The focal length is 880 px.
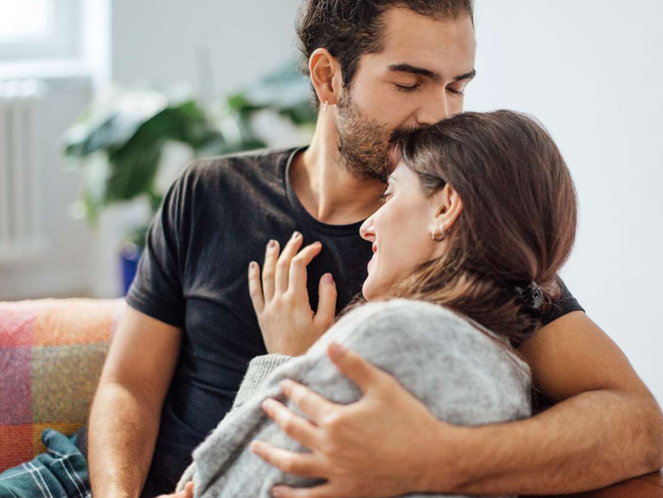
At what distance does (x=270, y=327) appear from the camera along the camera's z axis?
4.57ft

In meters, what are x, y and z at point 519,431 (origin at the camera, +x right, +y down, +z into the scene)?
(0.22, 0.22, 1.04)

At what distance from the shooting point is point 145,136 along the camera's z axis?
2.70 m

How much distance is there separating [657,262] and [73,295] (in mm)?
2658

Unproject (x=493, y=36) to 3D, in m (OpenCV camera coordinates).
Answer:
(0.39, -0.51, 2.12)

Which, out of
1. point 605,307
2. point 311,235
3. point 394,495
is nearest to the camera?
point 394,495

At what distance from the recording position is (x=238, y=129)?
2772mm

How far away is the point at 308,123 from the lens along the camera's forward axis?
2.73 metres

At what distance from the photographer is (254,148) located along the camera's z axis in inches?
108

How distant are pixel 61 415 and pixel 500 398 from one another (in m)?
0.91

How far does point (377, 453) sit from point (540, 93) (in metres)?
1.22

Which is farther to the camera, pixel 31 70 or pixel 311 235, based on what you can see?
pixel 31 70

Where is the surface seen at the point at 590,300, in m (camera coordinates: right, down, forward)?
(0.56, 0.11, 1.89)

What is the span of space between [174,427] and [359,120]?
621 mm

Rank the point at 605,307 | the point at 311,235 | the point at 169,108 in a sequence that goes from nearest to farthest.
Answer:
the point at 311,235, the point at 605,307, the point at 169,108

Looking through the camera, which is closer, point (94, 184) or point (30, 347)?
point (30, 347)

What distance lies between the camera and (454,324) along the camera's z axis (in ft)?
3.31

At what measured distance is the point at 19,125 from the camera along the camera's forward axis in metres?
3.41

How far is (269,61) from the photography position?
3.58 metres

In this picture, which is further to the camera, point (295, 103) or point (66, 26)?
point (66, 26)

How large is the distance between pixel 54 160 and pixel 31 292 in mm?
554

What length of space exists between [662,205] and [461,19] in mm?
531

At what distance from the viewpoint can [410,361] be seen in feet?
3.23
